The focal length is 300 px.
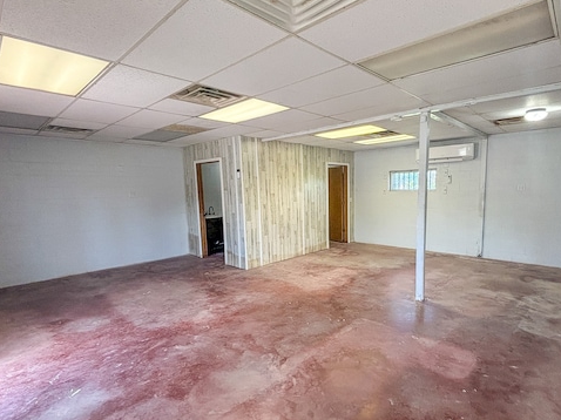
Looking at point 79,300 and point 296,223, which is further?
point 296,223

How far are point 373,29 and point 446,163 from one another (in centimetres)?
518

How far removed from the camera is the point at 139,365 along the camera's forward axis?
8.97 ft

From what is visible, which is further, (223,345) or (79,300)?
(79,300)

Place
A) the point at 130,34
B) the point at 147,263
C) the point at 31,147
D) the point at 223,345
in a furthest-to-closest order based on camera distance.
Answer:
the point at 147,263
the point at 31,147
the point at 223,345
the point at 130,34

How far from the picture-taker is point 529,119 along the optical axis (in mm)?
3906

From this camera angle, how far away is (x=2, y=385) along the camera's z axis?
2593mm

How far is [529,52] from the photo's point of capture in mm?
2167

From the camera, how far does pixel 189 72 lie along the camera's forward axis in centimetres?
273

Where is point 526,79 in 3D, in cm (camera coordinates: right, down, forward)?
(233, -123, 270)

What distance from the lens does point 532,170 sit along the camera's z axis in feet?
16.7

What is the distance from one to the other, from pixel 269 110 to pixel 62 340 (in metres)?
3.45

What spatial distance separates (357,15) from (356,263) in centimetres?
477

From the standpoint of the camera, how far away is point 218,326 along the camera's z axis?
3.38 meters

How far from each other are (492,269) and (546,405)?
371cm

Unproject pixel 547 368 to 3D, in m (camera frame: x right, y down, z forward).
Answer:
(2.17, 1.29, 2.19)

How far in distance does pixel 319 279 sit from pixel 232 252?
6.61 ft

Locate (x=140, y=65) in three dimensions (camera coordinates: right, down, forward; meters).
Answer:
(-1.08, -1.13, 2.61)

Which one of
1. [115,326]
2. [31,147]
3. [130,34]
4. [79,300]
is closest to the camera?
[130,34]

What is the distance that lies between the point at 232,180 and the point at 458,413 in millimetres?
4999

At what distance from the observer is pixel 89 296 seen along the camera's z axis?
4728 millimetres

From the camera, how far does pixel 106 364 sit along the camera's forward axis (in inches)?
110

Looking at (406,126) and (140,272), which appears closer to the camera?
(406,126)
